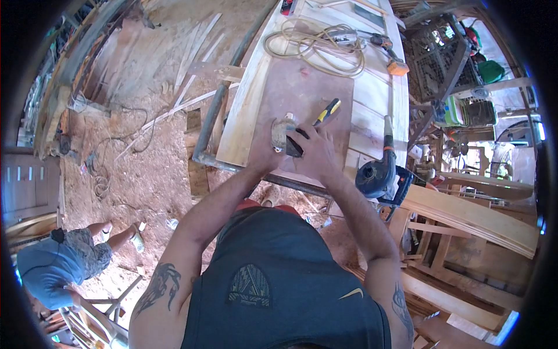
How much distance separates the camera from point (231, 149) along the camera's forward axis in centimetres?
57.9

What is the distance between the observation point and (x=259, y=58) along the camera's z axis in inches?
22.67

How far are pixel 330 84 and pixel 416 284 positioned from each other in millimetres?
1907

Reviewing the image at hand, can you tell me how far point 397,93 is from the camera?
670 mm

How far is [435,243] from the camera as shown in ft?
3.680

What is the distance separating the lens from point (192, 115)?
3.310ft

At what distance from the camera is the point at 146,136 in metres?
1.288

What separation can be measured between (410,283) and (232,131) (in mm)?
2025

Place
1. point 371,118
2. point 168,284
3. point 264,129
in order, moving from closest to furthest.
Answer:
1. point 168,284
2. point 264,129
3. point 371,118

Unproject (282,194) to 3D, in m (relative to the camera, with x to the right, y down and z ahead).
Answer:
(0.060, 0.091, 1.480)

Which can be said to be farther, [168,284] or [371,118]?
[371,118]

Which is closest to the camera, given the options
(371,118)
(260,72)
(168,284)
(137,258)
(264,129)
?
(168,284)

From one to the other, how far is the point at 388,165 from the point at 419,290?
5.487ft

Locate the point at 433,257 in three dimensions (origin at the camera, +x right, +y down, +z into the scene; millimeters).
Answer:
(1533, 711, 1115)

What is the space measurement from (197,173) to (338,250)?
1436 millimetres

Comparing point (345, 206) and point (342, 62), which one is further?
point (342, 62)

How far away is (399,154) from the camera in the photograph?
2.198 feet

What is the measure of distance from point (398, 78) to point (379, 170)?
613 millimetres

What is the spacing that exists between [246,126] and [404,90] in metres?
0.854

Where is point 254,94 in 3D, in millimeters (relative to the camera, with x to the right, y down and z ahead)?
(-74, -318, 579)

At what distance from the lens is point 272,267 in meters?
0.233

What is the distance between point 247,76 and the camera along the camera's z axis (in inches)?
22.64

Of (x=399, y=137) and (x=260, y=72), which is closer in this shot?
(x=260, y=72)
